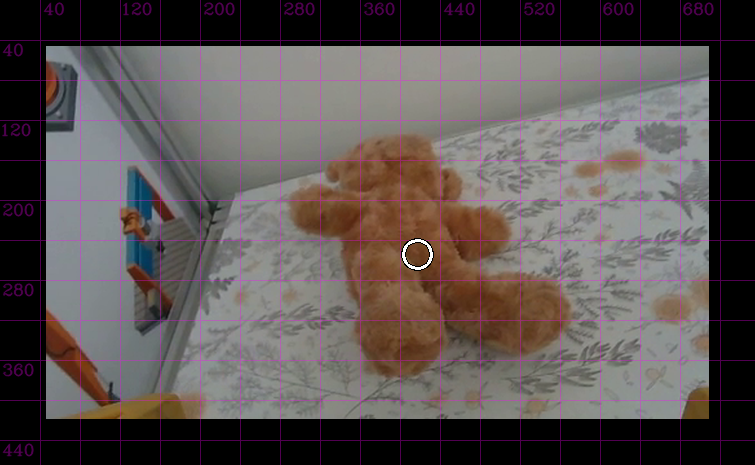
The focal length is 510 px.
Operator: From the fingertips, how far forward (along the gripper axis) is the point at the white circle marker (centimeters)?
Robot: 31.1 cm
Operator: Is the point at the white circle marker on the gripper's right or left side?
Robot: left
